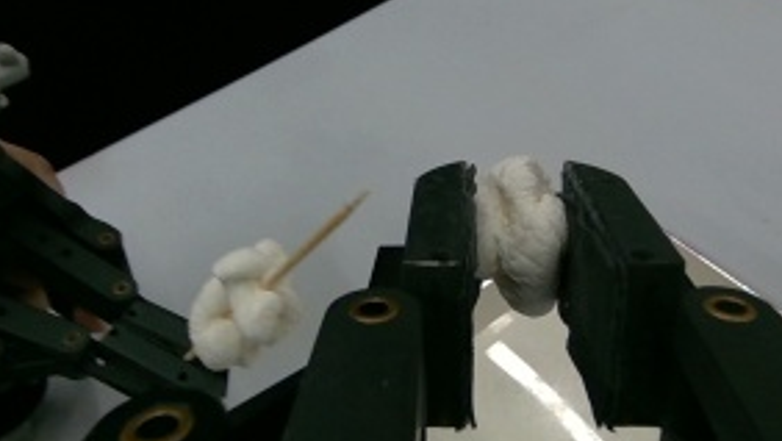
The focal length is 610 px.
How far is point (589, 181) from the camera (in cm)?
9.3
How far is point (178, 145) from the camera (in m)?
0.45
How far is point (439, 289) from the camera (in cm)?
7.4
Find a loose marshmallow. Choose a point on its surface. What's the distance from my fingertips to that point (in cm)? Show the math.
Where the fingertips would meet: pixel (512, 209), depth ~ 11.2 cm
Loose marshmallow: pixel (519, 231), depth ~ 9.2 cm
Ahead = object depth - fingertip depth = 9.2 - 11.2 = -2.0 cm
Right of the fingertips ~ 0.0 cm
Down from the fingertips ~ 0.2 cm
Distance = sqrt(ahead**2 + right**2 + down**2) = sqrt((-2.0)**2 + 0.0**2 + 0.2**2) = 2.0 cm
